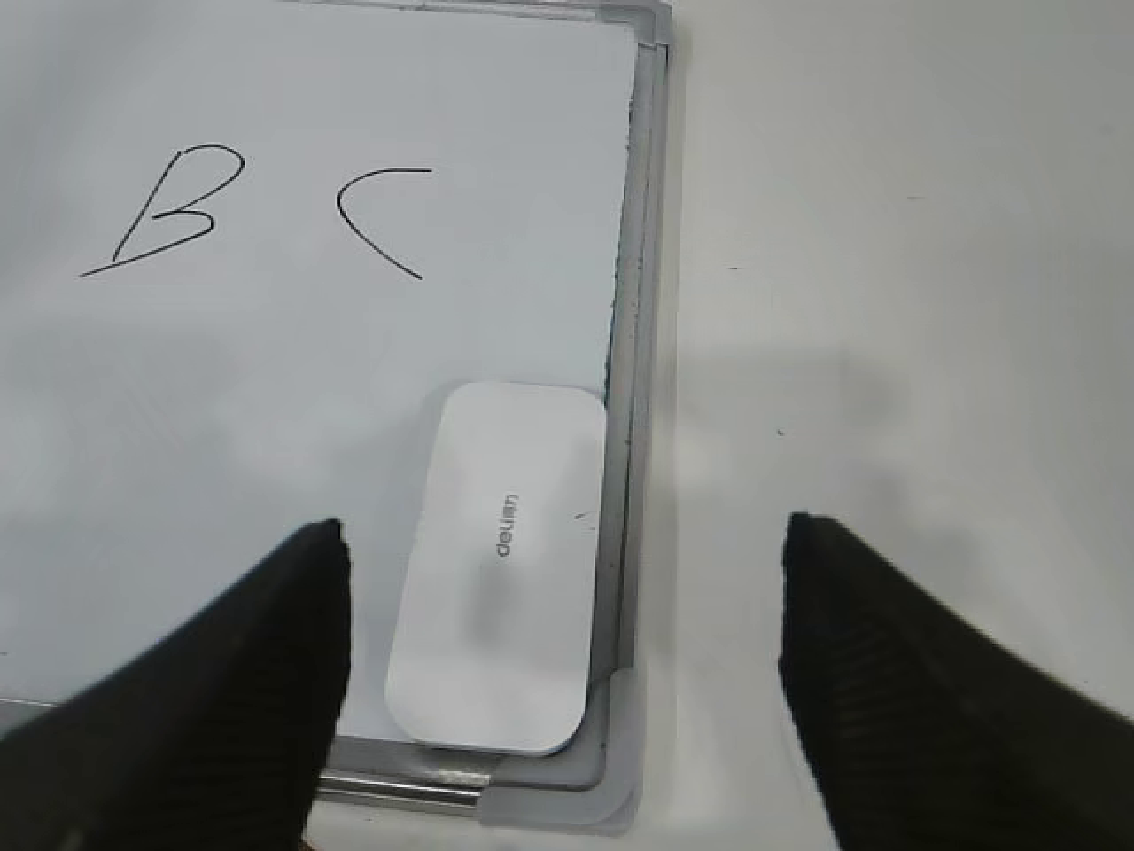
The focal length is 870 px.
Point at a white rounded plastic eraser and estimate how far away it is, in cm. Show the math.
Pixel: (500, 564)
Edges: (480, 748), (514, 383)
Size in pixels = √((514 - 480)² + (748 - 383)²) = 367 px
Actual size ≈ 13.3 cm
Distance from the camera = focal length × actual size / size in pixels = 870 × 13.3 / 367 = 31.5 cm
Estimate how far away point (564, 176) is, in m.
0.441
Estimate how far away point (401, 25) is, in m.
0.511
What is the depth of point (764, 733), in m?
0.298
